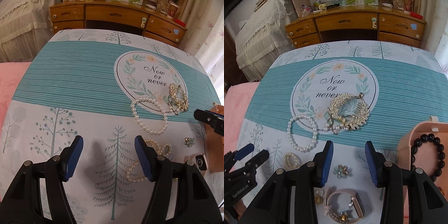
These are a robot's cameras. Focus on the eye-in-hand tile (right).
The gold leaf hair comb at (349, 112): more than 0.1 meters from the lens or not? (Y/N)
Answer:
Y
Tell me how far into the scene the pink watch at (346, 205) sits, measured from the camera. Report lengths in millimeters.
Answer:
119 millimeters
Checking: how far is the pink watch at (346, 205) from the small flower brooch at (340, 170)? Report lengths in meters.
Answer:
0.063 meters
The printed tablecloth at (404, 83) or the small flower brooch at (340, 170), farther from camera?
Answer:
the printed tablecloth
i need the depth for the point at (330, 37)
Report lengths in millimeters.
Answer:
754 millimeters
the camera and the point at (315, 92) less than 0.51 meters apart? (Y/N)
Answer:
Y
